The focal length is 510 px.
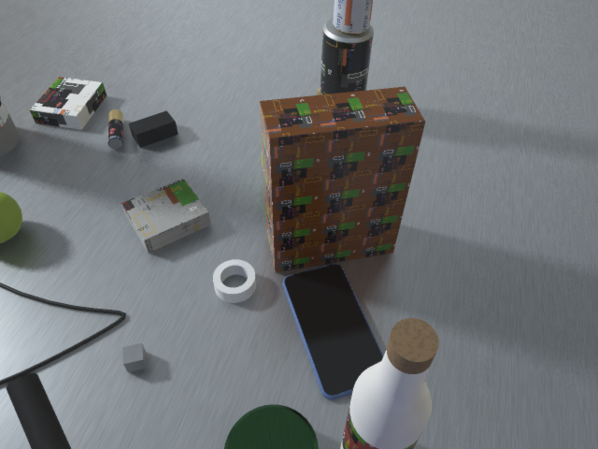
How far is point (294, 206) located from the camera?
1.780 ft

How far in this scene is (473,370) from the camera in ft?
1.78

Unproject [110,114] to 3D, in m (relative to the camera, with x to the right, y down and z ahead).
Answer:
(-0.286, -0.168, 0.793)

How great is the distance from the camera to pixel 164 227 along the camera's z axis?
63.8 centimetres

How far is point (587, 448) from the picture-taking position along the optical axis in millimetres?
489

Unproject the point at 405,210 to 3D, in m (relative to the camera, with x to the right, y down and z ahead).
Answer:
(0.148, -0.020, 0.697)

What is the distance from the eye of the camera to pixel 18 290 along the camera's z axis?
0.60 m

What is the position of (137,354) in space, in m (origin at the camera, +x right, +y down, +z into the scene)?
(-0.165, 0.133, 0.533)

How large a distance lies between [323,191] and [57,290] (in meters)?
0.33

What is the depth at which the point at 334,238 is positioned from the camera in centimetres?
59.8

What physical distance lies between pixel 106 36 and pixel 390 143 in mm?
711

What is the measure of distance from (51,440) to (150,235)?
298 millimetres

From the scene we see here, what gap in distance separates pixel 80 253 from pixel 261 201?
9.25 inches

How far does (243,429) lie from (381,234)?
27.2 cm

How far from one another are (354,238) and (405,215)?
119 millimetres

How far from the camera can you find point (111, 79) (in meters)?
0.89

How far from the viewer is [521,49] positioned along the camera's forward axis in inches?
38.78

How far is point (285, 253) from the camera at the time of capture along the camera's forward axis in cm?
60.1
